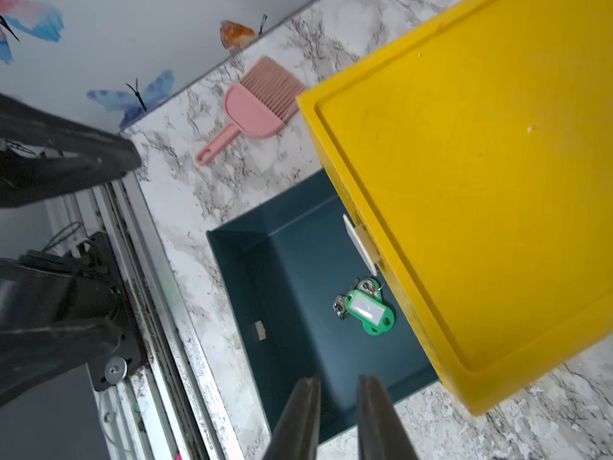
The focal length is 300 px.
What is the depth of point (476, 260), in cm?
14.7
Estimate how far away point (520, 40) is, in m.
0.18
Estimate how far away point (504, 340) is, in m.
0.14
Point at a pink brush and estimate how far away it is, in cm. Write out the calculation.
Pixel: (260, 104)
Edge pixels: (218, 153), (286, 71)
Apparent size = sqrt((286 - 218)**2 + (153 - 71)**2) = 107 px
Actual size ~ 16.3 cm
Depth = focal length * actual size / apparent size = 300 * 16.3 / 107 = 45.7 cm
